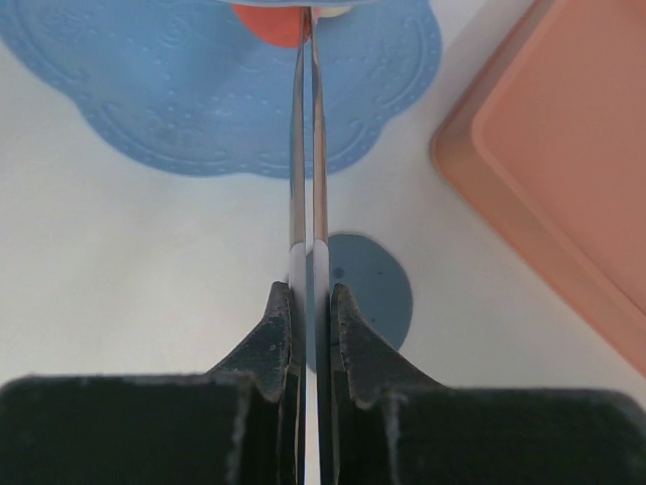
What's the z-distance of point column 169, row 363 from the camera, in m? 0.235 metres.
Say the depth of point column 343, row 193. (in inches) 10.7 inches.
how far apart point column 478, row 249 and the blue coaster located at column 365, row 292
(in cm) 8.6 centimetres.
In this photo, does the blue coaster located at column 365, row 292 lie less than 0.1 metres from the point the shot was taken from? No.
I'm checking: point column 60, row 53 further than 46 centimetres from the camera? No.
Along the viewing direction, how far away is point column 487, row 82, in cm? 28.5 centimetres.
